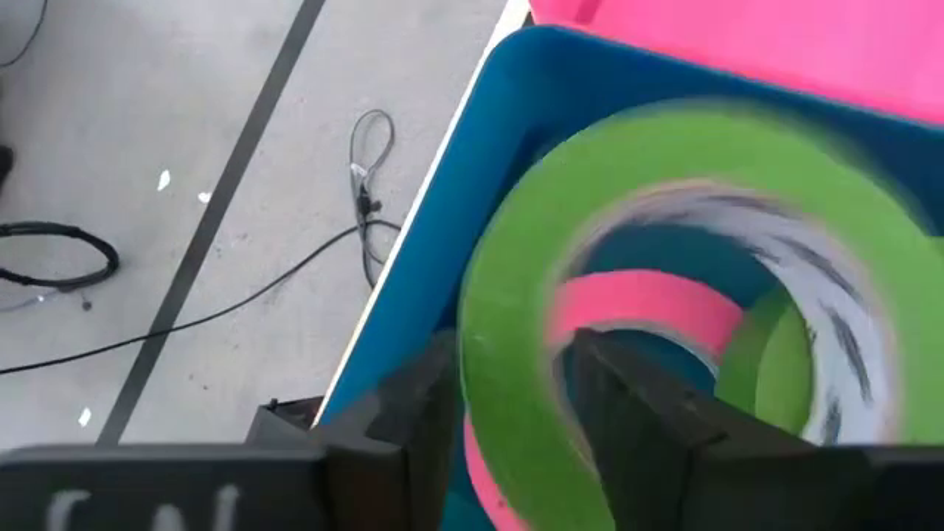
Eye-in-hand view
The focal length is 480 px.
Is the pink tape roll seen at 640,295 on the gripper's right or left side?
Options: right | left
right

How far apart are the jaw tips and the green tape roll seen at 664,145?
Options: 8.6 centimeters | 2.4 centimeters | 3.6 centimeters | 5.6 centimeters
5.6 centimeters

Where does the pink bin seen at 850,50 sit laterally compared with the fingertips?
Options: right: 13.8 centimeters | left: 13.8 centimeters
right: 13.8 centimeters

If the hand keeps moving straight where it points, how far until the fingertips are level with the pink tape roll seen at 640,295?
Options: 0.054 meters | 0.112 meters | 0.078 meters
0.054 meters

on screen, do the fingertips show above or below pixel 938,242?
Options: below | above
below

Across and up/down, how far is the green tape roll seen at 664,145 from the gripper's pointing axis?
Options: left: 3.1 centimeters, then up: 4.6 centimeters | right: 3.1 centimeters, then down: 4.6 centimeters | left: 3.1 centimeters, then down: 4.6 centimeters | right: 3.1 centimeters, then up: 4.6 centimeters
right: 3.1 centimeters, then up: 4.6 centimeters

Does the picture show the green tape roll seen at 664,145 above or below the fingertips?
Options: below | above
above

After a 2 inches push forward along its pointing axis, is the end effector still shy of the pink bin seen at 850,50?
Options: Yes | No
Yes

